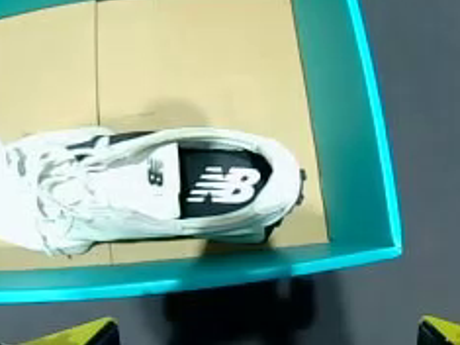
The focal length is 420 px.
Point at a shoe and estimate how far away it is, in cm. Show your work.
Location: (61, 191)
Opposite edges: (135, 134), (135, 238)
Size in the image = 238 − 134 = 104 px
True size ≈ 7.4 cm
Depth = focal length × true size ÷ size in the image = 420 × 7.4 ÷ 104 = 29.9 cm
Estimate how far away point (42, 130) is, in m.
0.365
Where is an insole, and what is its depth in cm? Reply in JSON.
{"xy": [224, 181], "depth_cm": 34.0}
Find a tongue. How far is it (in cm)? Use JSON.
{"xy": [145, 187], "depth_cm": 28.1}
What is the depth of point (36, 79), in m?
0.368
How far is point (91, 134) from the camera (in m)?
0.321
